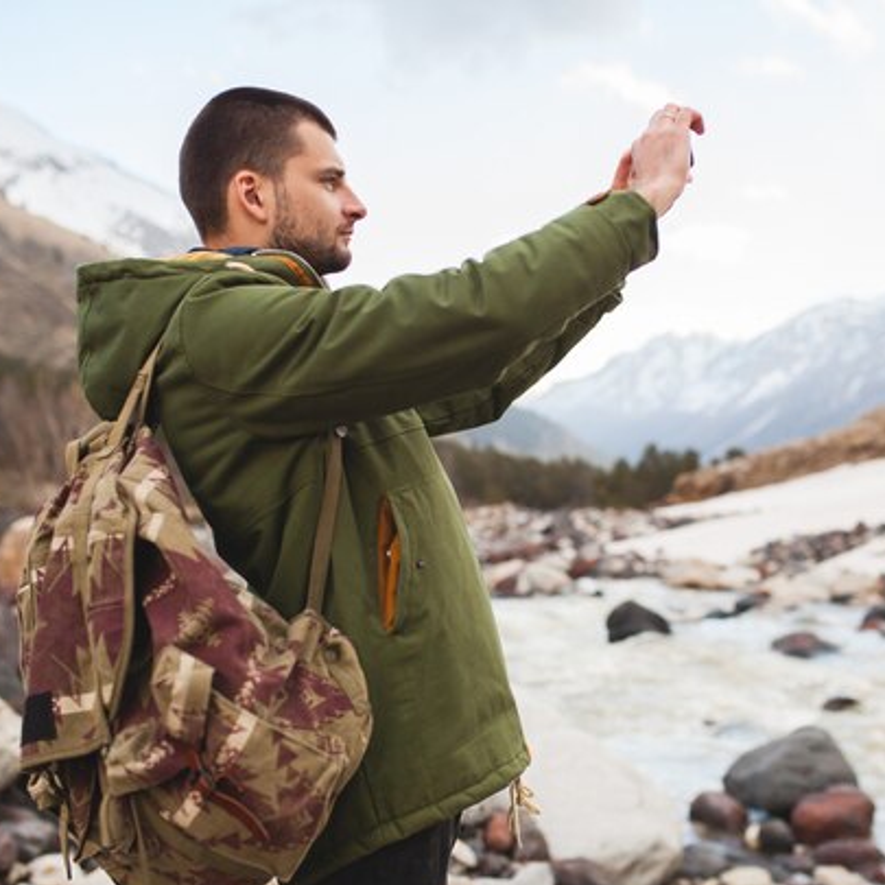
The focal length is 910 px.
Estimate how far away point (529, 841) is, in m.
4.020
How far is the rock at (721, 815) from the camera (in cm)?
471.1
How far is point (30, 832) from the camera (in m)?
3.771
